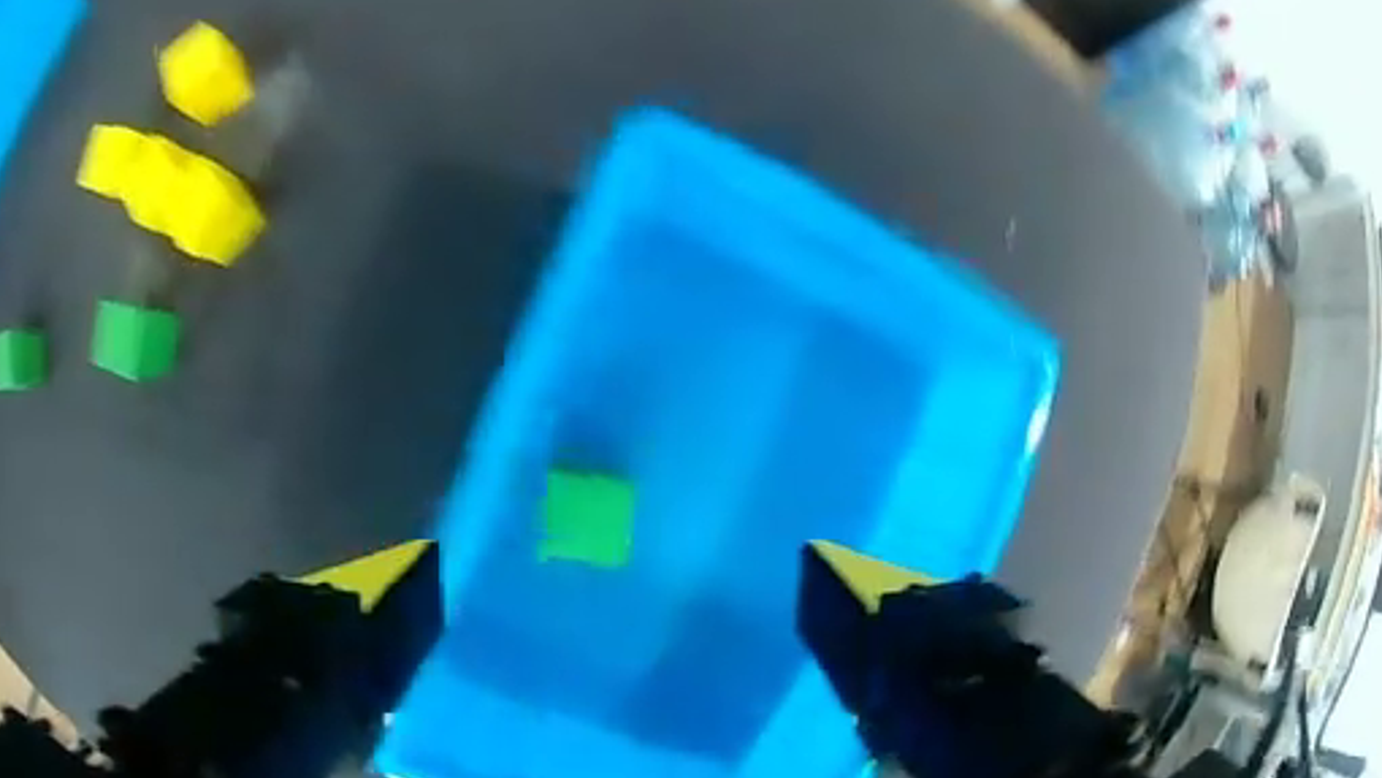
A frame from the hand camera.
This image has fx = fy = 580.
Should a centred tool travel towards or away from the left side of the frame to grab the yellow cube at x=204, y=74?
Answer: towards
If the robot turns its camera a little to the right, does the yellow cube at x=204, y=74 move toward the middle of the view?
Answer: no
